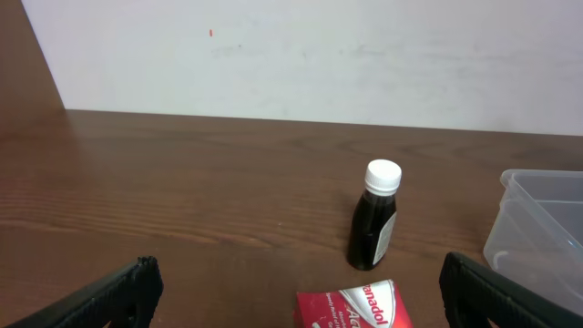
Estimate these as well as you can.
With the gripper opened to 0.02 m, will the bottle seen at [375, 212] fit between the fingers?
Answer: No.
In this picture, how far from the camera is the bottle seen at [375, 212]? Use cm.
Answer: Close to 26.8 cm.
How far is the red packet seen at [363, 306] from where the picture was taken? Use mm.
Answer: Depth: 229 mm.
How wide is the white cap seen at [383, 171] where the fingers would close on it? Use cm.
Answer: 2.9 cm, roughly.
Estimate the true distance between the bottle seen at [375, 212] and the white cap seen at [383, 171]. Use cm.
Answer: I get 3.9 cm.
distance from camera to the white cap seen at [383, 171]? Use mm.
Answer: Maybe 256 mm.
